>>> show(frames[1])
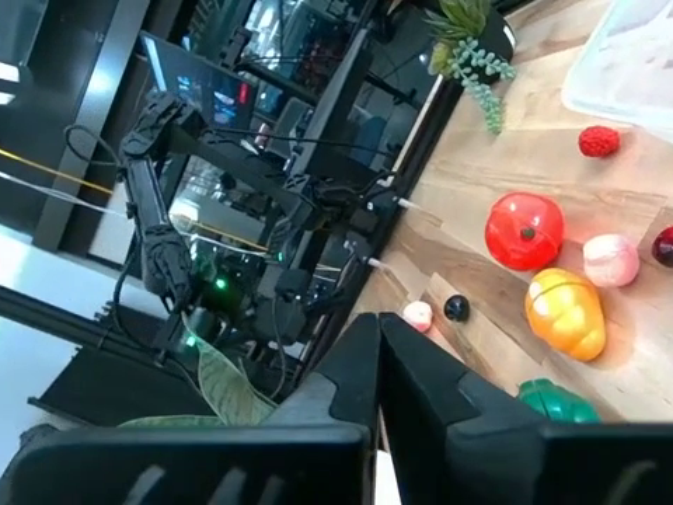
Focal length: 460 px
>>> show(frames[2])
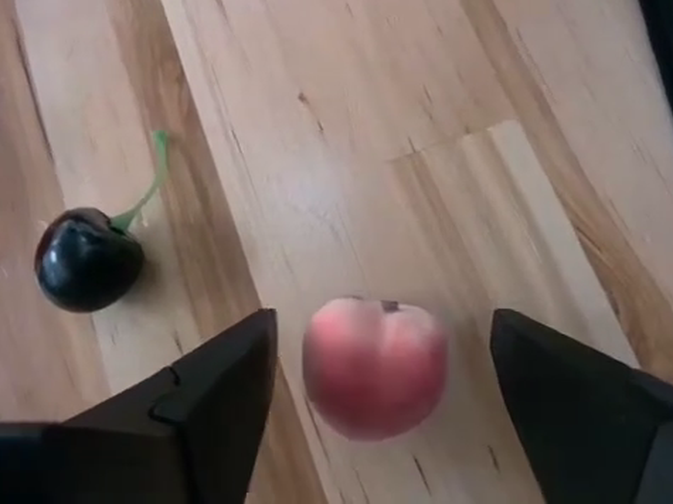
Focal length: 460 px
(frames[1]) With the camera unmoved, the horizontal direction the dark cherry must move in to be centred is left.
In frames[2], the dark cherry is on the left.
